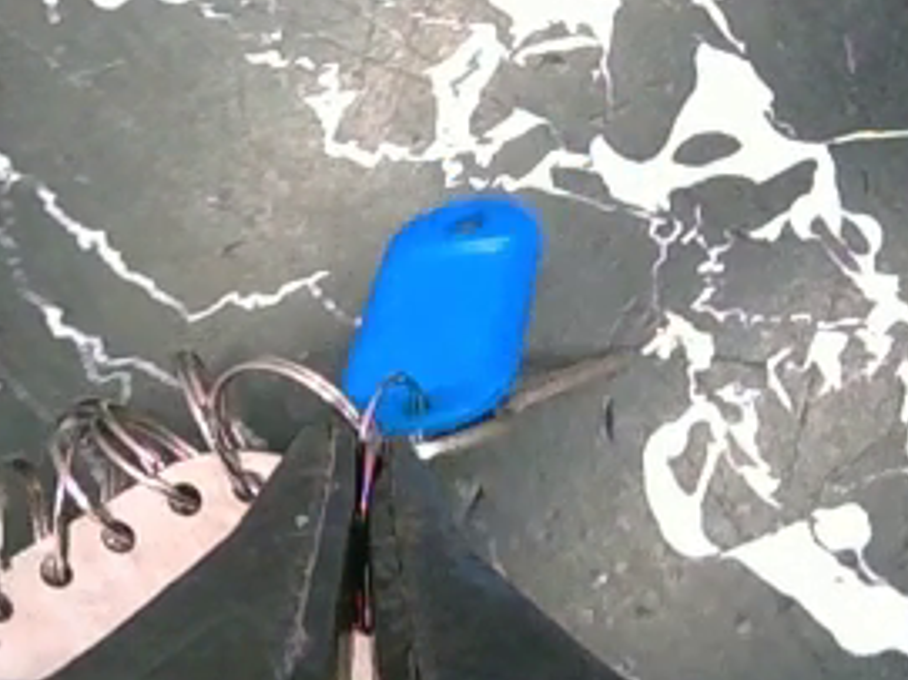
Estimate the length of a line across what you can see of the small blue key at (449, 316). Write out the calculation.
Real size ≈ 2.0 cm
Endpoints: (374, 292), (523, 341)
Size in pixels = √((523 - 374)² + (341 - 292)²) = 157 px
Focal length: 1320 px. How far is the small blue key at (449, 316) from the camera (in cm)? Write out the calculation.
Distance = focal length · real size / size in pixels = 1320 · 2.0 / 157 = 16.8 cm
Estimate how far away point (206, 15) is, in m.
0.193
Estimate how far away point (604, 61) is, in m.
0.192
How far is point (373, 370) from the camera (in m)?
0.157
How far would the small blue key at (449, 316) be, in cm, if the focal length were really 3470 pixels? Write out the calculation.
Distance = focal length · real size / size in pixels = 3470 · 2.0 / 157 = 44.2 cm
